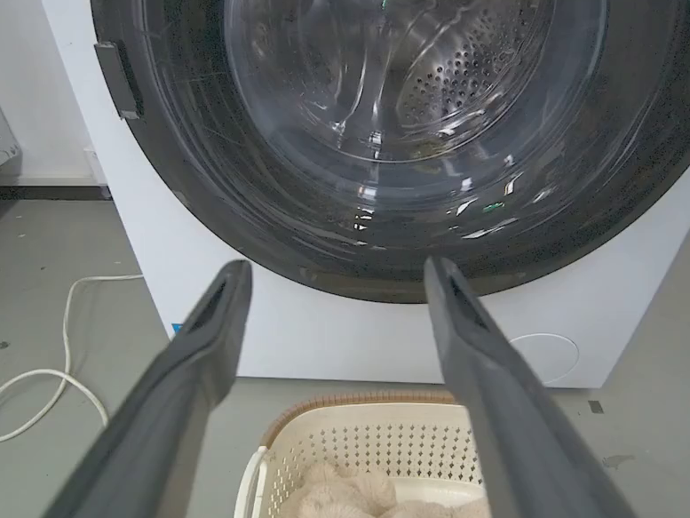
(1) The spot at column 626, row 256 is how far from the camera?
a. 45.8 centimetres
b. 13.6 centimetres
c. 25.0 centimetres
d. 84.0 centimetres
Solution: a. 45.8 centimetres
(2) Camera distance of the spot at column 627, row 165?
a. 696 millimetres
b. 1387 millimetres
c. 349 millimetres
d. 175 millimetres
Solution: c. 349 millimetres
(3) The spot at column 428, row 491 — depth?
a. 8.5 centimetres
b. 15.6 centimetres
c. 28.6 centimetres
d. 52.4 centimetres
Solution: d. 52.4 centimetres
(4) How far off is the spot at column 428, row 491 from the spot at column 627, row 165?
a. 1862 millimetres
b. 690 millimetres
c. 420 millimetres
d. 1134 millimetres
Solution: c. 420 millimetres
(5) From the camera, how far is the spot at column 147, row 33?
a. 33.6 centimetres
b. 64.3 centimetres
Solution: a. 33.6 centimetres
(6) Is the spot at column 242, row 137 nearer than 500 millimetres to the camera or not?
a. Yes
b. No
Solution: a. Yes
